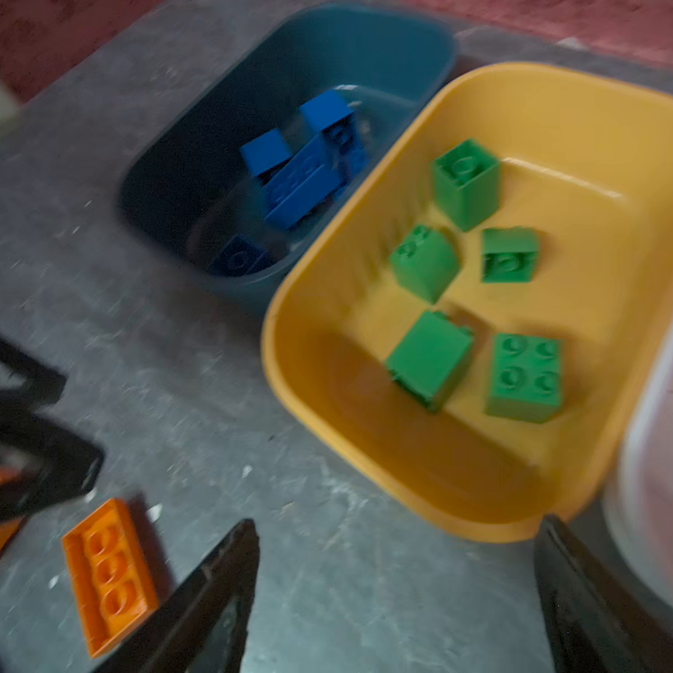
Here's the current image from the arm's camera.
If a robot mixed up left and right and fetched what it thought was the left one of the long orange lego at (104, 557) and the green brick at (527, 358) in this image, which would it bring, the green brick at (527, 358) or the long orange lego at (104, 557)?

The green brick

A person stands opposite the camera, facing it. Is 'reach left from the blue brick at (243, 258)' the right advice for getting the long orange lego at (104, 557)?

No

If the image were rotated a full 360 degrees, which side would the yellow tub at (617, 160) be on, right or left?

Right

Would the blue brick at (243, 258) need a longer hook than the green brick at (527, 358) to pull it in to the camera?

Yes

Setting something down next to the green brick at (527, 358) but not between the green brick at (527, 358) and the blue brick at (243, 258), which side of the green brick at (527, 358) should it go, right or left?

Right

If the blue brick at (243, 258) is ranked as more distant from the camera than the green brick at (527, 358), is that ranking wrong or correct?

Correct

